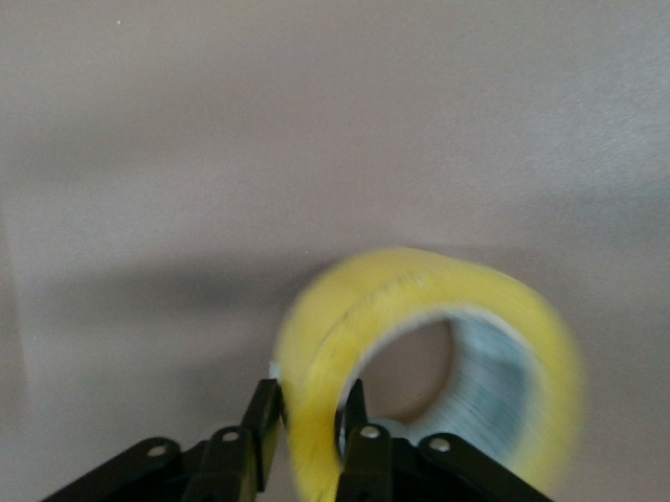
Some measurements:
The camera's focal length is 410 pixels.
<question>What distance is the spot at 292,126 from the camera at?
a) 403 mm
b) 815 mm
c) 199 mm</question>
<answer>c</answer>
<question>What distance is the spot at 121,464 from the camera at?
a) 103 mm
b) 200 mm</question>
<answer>a</answer>
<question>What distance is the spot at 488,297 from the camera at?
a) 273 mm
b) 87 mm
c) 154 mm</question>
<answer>c</answer>
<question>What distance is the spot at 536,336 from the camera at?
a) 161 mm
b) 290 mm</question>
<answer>a</answer>
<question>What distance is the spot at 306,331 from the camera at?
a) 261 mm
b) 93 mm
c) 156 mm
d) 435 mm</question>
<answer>c</answer>
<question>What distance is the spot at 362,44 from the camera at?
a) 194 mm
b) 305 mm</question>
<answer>a</answer>
